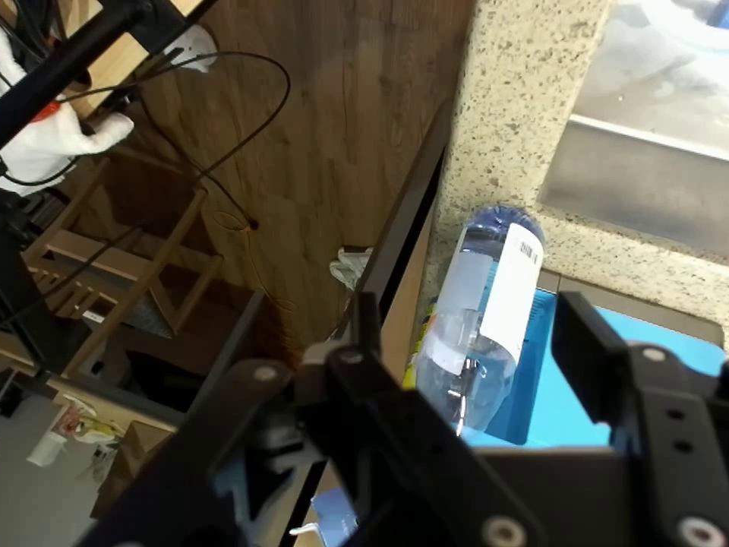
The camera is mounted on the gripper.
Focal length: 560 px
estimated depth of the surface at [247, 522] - 0.10 m.
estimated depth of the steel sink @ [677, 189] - 0.56 m.
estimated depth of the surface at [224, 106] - 1.85 m.
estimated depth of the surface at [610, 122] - 0.60 m.
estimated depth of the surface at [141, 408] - 2.50 m.
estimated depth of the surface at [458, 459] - 0.08 m.
